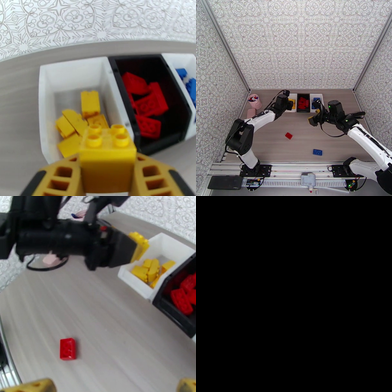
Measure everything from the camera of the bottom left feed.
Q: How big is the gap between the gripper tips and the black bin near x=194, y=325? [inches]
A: 9.8 in.
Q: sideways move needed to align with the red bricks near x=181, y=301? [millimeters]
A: Right 148 mm.
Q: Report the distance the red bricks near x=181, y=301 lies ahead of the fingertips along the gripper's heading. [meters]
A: 0.263 m.
